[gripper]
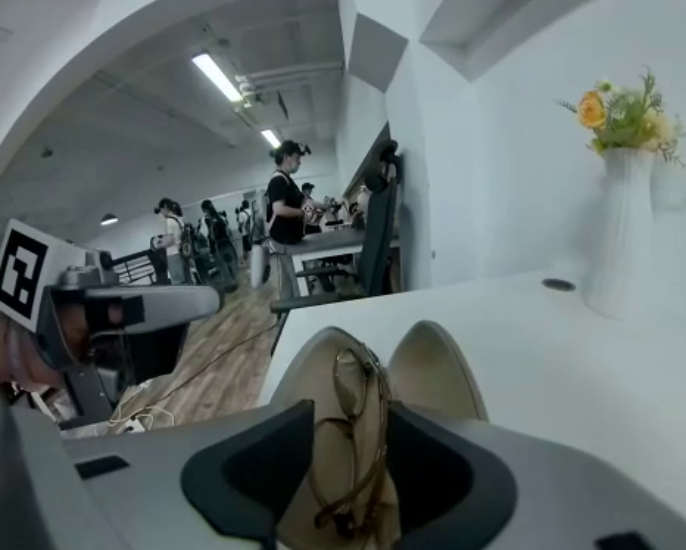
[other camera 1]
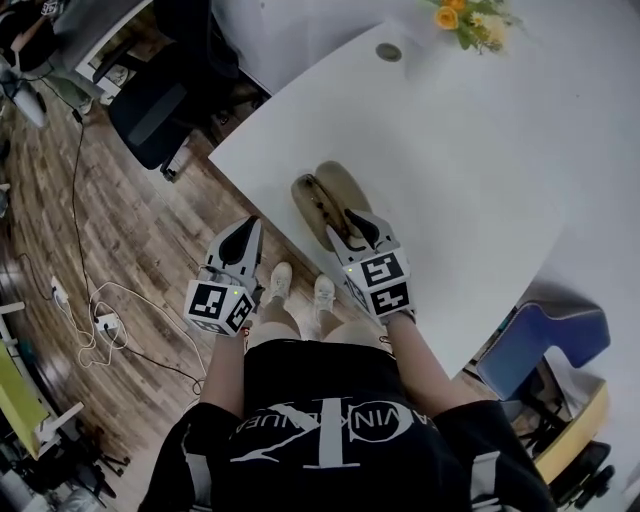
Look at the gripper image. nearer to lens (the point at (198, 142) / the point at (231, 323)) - the point at (231, 323)
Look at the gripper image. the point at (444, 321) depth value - 0.30 m
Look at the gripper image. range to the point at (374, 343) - 0.28 m
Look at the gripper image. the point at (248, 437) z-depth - 0.06 m
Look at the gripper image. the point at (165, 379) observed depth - 1.44 m
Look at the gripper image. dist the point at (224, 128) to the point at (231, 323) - 3.97 m
